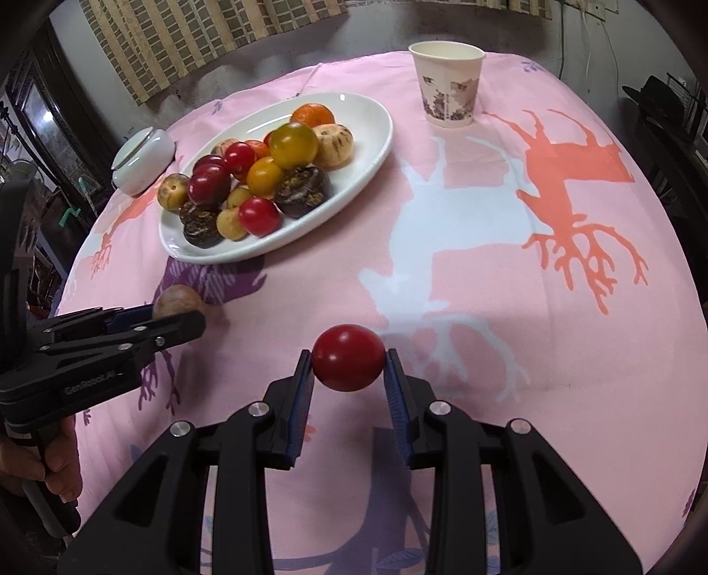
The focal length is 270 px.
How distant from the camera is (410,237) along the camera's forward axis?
18.3cm

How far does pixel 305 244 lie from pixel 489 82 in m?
0.34

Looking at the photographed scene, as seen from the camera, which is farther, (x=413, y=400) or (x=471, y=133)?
(x=471, y=133)

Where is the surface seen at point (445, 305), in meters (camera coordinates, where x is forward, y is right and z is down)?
(0.155, 0.056, 0.009)

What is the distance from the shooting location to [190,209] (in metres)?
0.23

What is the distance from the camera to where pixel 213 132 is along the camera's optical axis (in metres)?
0.35

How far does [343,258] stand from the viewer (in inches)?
7.49

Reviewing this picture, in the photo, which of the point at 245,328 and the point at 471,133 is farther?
the point at 471,133

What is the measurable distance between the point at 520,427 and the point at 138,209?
0.51 meters

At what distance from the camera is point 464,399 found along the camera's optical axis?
0.13m

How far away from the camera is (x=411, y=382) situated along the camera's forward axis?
0.10 m

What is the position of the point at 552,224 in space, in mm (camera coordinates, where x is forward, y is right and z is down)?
(150, 142, -46)

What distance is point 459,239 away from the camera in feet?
0.56

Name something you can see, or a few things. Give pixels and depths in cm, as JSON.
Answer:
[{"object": "brown fruit", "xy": [175, 301], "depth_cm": 15.3}, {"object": "red fruit", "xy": [348, 358], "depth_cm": 11.1}, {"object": "plate", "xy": [376, 132], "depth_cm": 22.4}, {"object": "paper cup", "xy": [446, 83], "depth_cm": 18.2}]

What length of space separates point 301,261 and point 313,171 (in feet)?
0.23

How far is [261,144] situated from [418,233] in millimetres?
181

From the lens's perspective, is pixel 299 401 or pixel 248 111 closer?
pixel 299 401

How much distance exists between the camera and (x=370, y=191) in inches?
8.36
